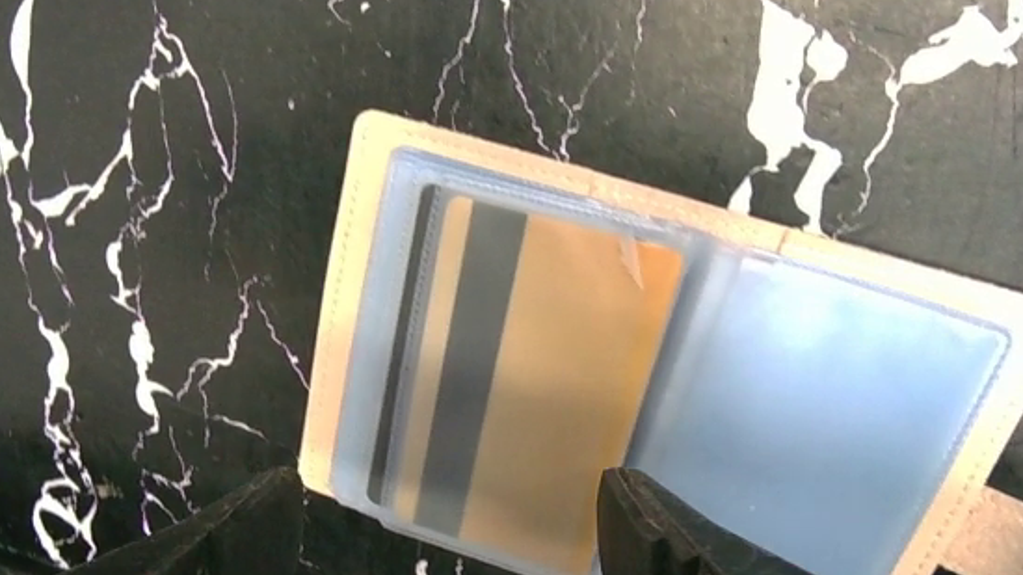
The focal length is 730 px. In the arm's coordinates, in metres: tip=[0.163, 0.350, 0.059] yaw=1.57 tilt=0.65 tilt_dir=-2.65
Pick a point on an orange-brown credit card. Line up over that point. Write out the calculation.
Orange-brown credit card: pixel (532, 384)
Going straight down, the gripper lands at: (499, 426)
Gap right in the image ≈ 0.008 m
Gap up in the image ≈ 0.012 m
Image right, in the arm's axes = (cos(yaw), sin(yaw)) = (cos(1.57), sin(1.57)) = (0.001, 1.000)
Image up, in the arm's axes = (-sin(yaw), cos(yaw)) = (-1.000, 0.001)
Move = gap right * image right + gap up * image up = 0.008 * (0.001, 1.000) + 0.012 * (-1.000, 0.001) = (-0.012, 0.008) m
Target = tip + move = (0.163, 0.350) + (-0.012, 0.008) = (0.151, 0.358) m
Distance to move = sqrt((-0.012)^2 + 0.008^2) = 0.014 m
Already lined up (within 0.02 m)? 0.014 < 0.02, so yes
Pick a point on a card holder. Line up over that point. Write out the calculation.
Card holder: pixel (683, 393)
Going straight down, the gripper lands at: (499, 426)
Gap right in the image ≈ 0.043 m
Gap up in the image ≈ 0.012 m
Image right, in the arm's axes = (cos(yaw), sin(yaw)) = (cos(1.57), sin(1.57)) = (0.001, 1.000)
Image up, in the arm's axes = (-sin(yaw), cos(yaw)) = (-1.000, 0.001)
Move = gap right * image right + gap up * image up = 0.043 * (0.001, 1.000) + 0.012 * (-1.000, 0.001) = (-0.012, 0.043) m
Target = tip + move = (0.163, 0.350) + (-0.012, 0.043) = (0.151, 0.393) m
Distance to move = sqrt((-0.012)^2 + 0.043^2) = 0.045 m
Already lined up (within 0.02 m)? 0.045 >= 0.02, so no
